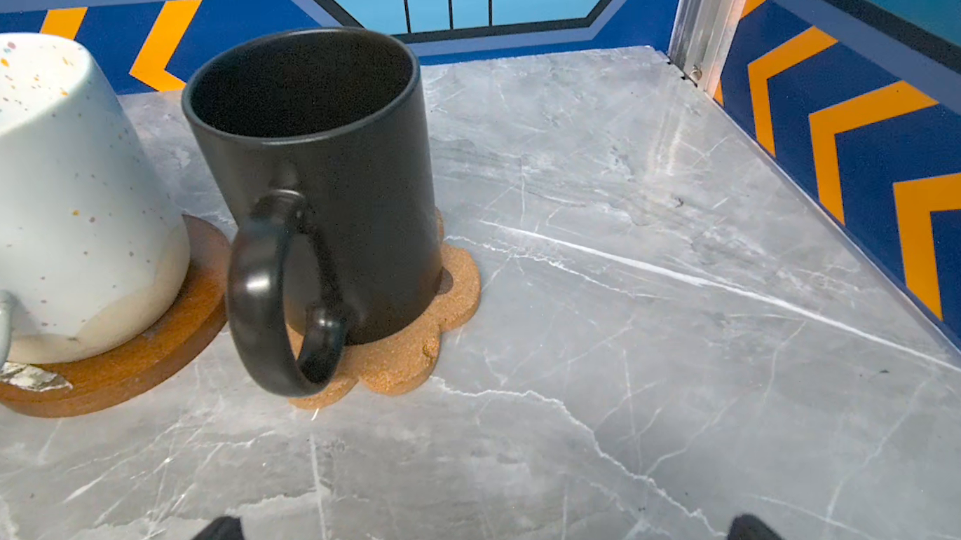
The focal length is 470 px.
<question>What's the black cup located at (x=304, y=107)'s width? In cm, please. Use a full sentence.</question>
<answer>Measured across, the black cup located at (x=304, y=107) comes to 7 cm.</answer>
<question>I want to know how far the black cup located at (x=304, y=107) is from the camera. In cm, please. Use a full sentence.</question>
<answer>The black cup located at (x=304, y=107) appears at a camera distance of 21 cm.</answer>
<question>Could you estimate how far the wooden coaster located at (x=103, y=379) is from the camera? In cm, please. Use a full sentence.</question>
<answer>The wooden coaster located at (x=103, y=379) has a depth from the camera of 19 cm.</answer>
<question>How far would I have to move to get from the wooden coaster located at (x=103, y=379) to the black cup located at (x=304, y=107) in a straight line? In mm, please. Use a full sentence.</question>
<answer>distance from the wooden coaster located at (x=103, y=379) to the black cup located at (x=304, y=107) is roughly 134 mm</answer>
